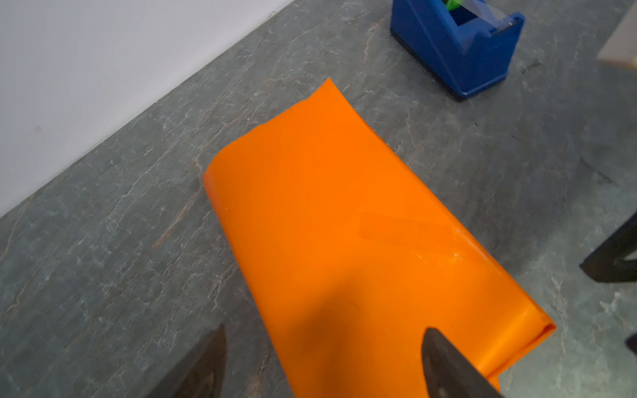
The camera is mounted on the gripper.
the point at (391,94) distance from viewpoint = 31.4 cm
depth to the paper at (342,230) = 16.8 cm
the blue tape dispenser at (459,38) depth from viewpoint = 26.6 cm
